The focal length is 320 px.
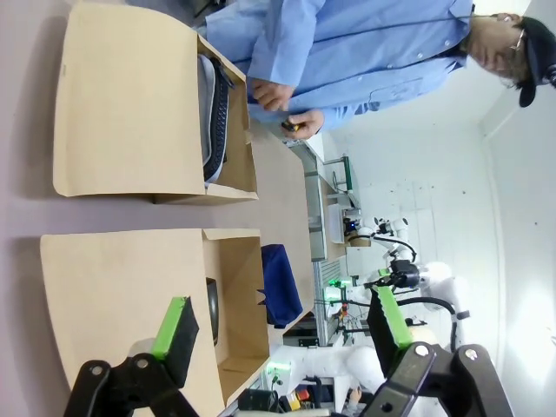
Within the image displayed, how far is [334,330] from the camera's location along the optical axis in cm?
245.0

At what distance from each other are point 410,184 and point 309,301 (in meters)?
2.557

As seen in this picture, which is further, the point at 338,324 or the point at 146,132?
the point at 338,324

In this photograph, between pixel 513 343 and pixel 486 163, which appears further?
pixel 486 163

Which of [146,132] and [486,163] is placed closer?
[146,132]

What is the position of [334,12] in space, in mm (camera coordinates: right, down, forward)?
(106, -380, 507)

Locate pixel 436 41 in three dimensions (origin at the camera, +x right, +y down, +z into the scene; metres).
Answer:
(0.333, -0.361, 0.535)

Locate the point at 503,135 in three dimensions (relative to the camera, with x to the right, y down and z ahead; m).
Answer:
(2.350, -0.804, 2.625)

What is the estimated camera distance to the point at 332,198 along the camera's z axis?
2.192 meters

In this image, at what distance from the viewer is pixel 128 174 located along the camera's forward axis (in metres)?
0.294

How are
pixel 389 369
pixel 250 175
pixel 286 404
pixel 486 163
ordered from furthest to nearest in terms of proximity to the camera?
pixel 486 163 > pixel 286 404 > pixel 250 175 > pixel 389 369

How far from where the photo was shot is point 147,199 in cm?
40.0

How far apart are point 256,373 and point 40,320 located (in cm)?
34.8

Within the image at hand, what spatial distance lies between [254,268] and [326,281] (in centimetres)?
181.4

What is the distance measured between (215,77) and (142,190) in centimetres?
25.4

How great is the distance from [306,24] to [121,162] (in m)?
0.392

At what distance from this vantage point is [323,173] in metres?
2.191

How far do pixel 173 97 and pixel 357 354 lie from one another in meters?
0.938

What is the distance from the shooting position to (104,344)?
238 millimetres

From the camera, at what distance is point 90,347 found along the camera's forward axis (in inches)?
8.83

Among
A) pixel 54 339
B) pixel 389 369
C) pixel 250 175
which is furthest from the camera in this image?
pixel 250 175

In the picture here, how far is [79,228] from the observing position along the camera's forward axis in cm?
28.9

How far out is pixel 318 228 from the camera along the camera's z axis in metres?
2.173
